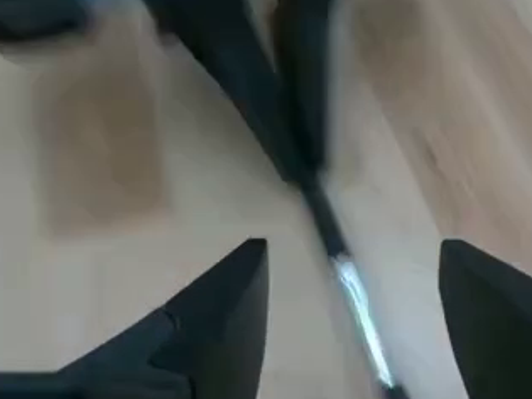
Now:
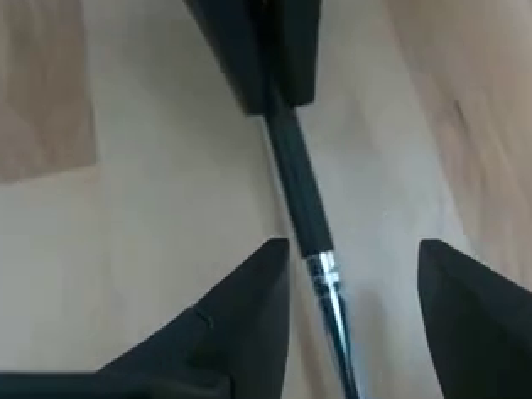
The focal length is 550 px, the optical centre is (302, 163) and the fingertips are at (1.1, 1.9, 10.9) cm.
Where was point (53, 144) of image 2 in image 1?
[138, 199]
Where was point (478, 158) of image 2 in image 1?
[448, 188]
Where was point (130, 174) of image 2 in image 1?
[200, 220]
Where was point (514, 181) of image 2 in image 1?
[475, 202]
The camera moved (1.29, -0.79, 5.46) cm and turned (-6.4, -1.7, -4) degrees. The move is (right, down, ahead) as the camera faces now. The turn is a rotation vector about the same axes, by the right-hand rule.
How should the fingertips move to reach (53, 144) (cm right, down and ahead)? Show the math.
In image 1: (138, 199)
Lens distortion: small
Without the rotation = (138, 199) rotated by (6.4, 1.7, 4) degrees = (156, 127)
Shift in x = 156 − 53 = 103 px
Pixels from centre = 156 − 302 = -146 px
Depth = (focal length × move right − pixels from centre × move ahead) / shift = (550 × 1.29 − (-146) × 5.46) / 103 = (709.5 − (-797.16)) / 103 = 1506.66 / 103 = 14.6 cm
Right of the camera = (x − centre x) × depth / focal length = (53 − 302) × 14.6 / 550 = -6.6 cm
Down from the camera = (y − centre y) × depth / focal length = (144 − 163) × 14.6 / 550 = -0.5 cm
From the fingertips = (right, down, depth) − fingertips = (-6.6, -0.5, 14.6) − (1.1, 1.9, 10.9) = (-7.7, -2.4, 3.7) cm
Between the fingers? no
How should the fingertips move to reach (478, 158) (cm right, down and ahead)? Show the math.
In image 1: (448, 188)
Lens distortion: small
Without the rotation = (448, 188) rotated by (6.4, 1.7, 4) degrees = (466, 137)
Shift in y = 137 − 158 = -21 px
Pixels from centre = 137 − 163 = -26 px
Depth = (focal length × move down − pixels from centre × move ahead) / shift = (550 × (-0.79) − (-26) × 5.46) / (-21) = (-434.5 − (-141.96)) / (-21) = -292.54 / (-21) = 13.9 cm
Right of the camera = (x − centre x) × depth / focal length = (478 − 302) × 13.9 / 550 = 4.4 cm
Down from the camera = (y − centre y) × depth / focal length = (158 − 163) × 13.9 / 550 = -0.1 cm
From the fingertips = (right, down, depth) − fingertips = (4.4, -0.1, 13.9) − (1.1, 1.9, 10.9) = (3.3, -2.0, 3.0) cm
Between the fingers? no
